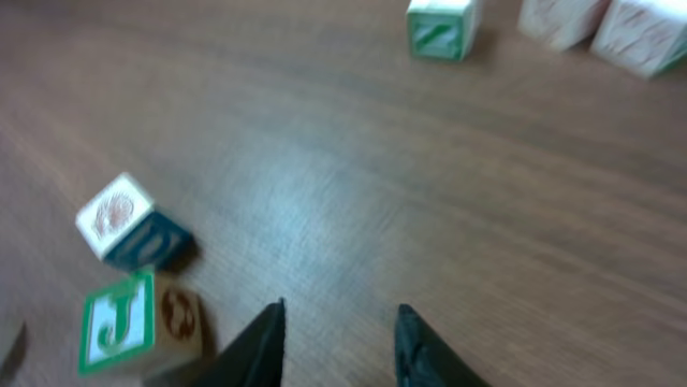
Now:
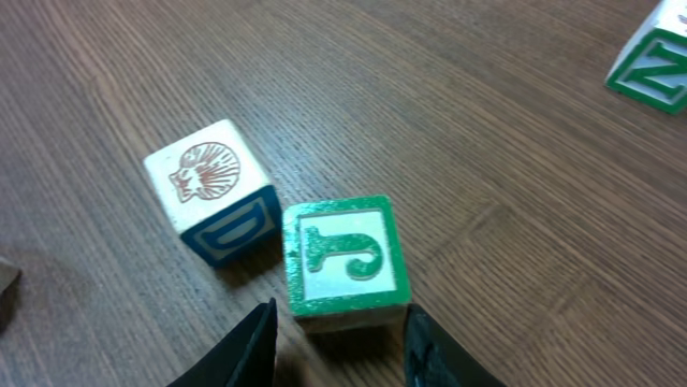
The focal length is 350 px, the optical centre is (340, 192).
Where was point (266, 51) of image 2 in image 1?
[166, 117]
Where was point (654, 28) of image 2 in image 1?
[408, 12]
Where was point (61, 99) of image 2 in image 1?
[31, 202]
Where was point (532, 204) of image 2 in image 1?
[361, 163]
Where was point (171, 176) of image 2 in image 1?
[92, 225]
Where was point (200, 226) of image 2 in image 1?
[114, 252]
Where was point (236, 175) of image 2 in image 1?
[131, 212]
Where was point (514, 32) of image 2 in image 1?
[344, 38]
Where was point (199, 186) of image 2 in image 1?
[109, 226]
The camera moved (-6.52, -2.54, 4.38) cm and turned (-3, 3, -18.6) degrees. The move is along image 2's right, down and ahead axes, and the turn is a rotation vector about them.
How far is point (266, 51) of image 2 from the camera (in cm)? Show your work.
Match in image 1: (166, 117)
Lens distortion: small
Without the rotation = (166, 117) rotated by (3, -3, 18.6) degrees = (178, 38)
Shift in x = 178 - 266 = -88 px
Pixels from centre = 178 - 340 = -162 px
Depth = (focal length × move right - pixels from centre × move ahead) / shift = (350 × (-6.52) - (-162) × 4.38) / (-88) = (-2282 - (-709.56)) / (-88) = -1572.44 / (-88) = 17.9 cm
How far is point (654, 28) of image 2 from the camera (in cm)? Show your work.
Match in image 1: (408, 12)
Lens distortion: small
Without the rotation = (408, 12) rotated by (3, -3, 18.6) degrees = (448, 20)
Shift in x = 448 - 654 = -206 px
Pixels from centre = 448 - 340 = 108 px
Depth = (focal length × move right - pixels from centre × move ahead) / shift = (350 × (-6.52) - 108 × 4.38) / (-206) = (-2282 - 473.04) / (-206) = -2755.04 / (-206) = 13.4 cm
